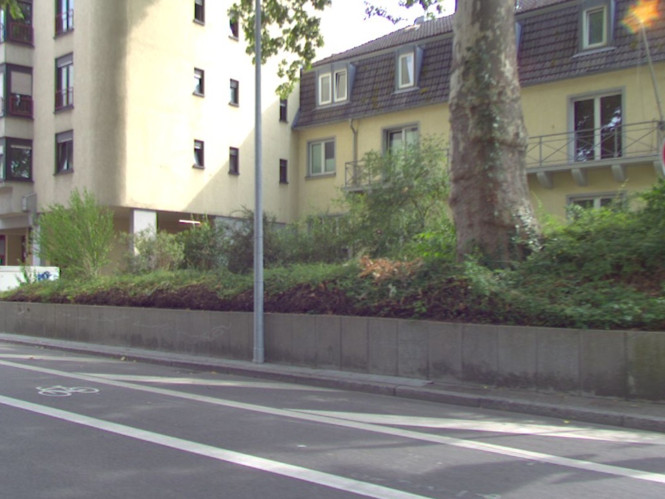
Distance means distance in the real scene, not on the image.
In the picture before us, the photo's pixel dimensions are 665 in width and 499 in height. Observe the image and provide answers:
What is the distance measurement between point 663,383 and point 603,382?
601mm

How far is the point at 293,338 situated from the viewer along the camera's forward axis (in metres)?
10.7

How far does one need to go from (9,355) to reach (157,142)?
1117cm

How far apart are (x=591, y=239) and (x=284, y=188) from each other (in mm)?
18973

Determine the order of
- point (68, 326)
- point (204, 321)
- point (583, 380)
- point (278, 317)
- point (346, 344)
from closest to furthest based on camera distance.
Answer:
point (583, 380) → point (346, 344) → point (278, 317) → point (204, 321) → point (68, 326)

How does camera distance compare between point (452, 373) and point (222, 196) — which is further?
point (222, 196)

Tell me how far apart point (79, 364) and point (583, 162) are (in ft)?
53.4

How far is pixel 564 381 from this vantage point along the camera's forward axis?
27.2 feet

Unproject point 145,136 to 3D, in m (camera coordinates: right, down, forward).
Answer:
(-6.43, -3.75, 21.79)

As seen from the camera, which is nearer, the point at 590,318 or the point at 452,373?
the point at 590,318

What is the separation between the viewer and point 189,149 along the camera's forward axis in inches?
923

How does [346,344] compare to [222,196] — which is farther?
[222,196]

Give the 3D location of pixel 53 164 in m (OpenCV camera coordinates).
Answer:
(-9.89, -2.94, 22.24)

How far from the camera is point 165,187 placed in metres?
22.4

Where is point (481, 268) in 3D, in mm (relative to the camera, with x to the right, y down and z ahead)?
(2149, 279, 9834)

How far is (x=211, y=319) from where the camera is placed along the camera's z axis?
11883 millimetres

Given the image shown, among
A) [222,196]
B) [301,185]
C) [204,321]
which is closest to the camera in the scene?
[204,321]

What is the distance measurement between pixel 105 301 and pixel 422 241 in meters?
7.18

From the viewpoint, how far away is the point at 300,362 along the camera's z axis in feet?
34.9

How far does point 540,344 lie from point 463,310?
1.28 meters

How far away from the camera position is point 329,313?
34.6 ft

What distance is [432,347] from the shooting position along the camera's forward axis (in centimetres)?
930

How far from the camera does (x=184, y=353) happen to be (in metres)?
12.3
